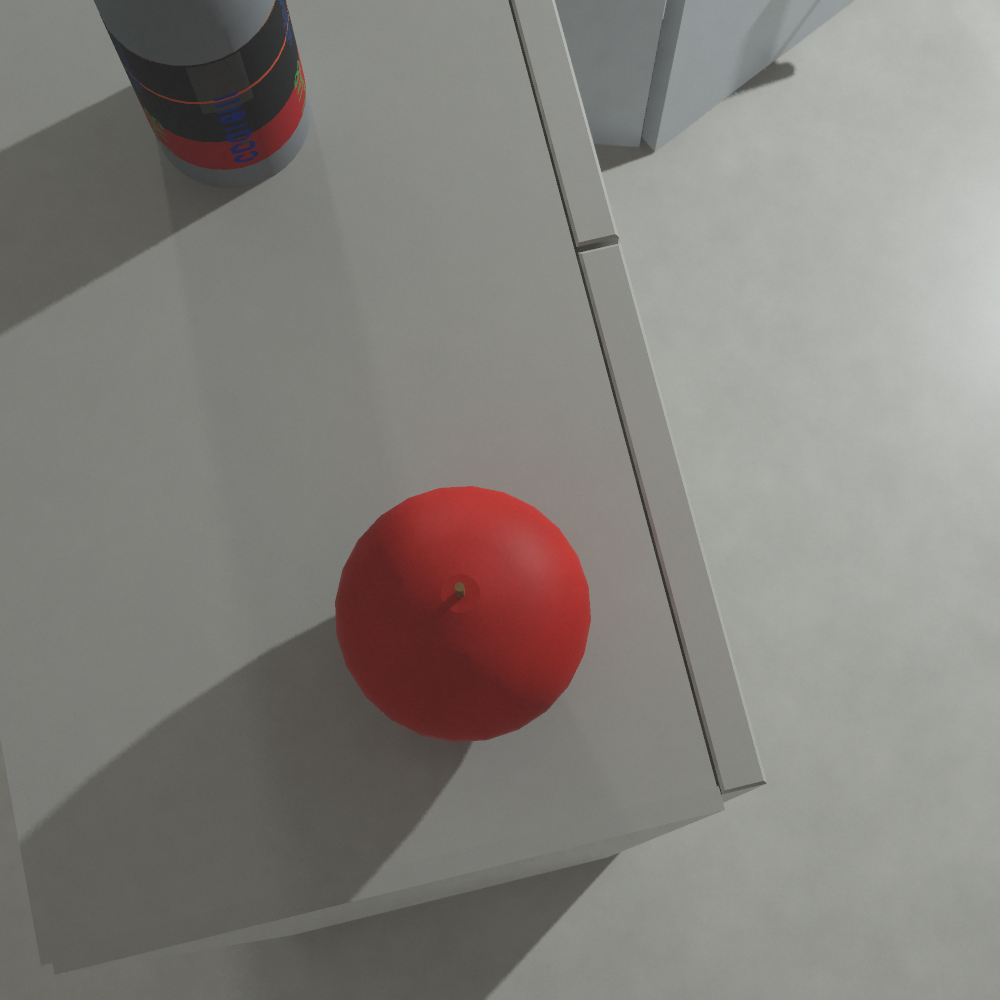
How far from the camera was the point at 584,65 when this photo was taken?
1.116m

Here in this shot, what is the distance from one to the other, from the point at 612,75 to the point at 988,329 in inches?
12.19

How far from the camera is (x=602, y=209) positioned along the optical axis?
569mm

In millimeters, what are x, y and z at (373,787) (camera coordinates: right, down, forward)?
(-38, 86, 529)

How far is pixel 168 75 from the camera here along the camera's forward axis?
49.4 cm

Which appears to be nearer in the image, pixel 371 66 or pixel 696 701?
pixel 696 701

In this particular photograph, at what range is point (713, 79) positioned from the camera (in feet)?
3.871

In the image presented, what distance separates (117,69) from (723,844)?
2.312 feet

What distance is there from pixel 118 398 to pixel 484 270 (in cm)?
12.2

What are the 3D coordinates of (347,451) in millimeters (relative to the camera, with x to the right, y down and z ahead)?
(-47, -15, 552)

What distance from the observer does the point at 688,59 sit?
3.643 feet

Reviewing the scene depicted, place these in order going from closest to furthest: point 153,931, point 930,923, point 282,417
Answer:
point 153,931
point 282,417
point 930,923

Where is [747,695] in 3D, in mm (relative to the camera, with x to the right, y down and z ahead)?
(160, 126, 1146)

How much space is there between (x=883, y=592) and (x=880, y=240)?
9.59 inches

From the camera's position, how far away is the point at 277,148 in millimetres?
557

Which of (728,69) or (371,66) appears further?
(728,69)

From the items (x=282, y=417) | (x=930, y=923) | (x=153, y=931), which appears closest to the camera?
(x=153, y=931)

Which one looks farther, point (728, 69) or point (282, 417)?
point (728, 69)

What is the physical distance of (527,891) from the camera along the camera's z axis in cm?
111.9

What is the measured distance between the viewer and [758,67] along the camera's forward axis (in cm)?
122.7

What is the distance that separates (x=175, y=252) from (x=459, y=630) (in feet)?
0.570

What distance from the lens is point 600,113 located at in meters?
1.181

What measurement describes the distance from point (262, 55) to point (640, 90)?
676 millimetres
